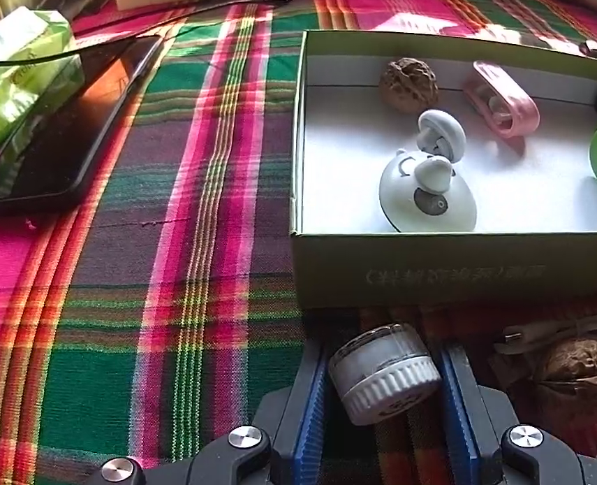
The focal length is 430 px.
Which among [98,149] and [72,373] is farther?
[98,149]

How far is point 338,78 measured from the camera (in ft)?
0.734

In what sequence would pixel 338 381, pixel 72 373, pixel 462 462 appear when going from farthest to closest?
1. pixel 72 373
2. pixel 338 381
3. pixel 462 462

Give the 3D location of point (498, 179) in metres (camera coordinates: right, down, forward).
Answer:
(0.089, -0.029, 0.177)

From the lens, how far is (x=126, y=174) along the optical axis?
7.62 inches

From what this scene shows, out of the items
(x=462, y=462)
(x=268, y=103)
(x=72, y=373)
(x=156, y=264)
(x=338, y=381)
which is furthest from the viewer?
(x=268, y=103)

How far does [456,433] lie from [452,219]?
0.078m

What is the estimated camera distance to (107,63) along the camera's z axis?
25.6 cm

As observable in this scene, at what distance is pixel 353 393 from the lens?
0.334 ft

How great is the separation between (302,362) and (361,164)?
0.104m

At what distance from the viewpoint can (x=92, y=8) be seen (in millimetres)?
390

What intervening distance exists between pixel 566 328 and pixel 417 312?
0.167 ft

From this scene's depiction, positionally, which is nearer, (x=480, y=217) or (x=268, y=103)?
(x=480, y=217)

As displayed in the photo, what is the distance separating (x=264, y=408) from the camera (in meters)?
0.093

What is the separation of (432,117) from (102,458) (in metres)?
0.177

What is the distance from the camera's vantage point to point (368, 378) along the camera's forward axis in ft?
0.330

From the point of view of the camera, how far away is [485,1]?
1.195ft

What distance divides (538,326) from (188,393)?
11.0cm

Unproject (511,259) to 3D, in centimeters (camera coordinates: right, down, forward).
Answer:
(6.4, 0.5, 11.9)

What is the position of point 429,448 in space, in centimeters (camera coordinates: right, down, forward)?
(3.6, 5.9, 10.9)

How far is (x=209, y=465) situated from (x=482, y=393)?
0.202ft

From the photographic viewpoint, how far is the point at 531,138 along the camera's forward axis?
198 mm

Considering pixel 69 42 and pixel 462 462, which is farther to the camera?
pixel 69 42
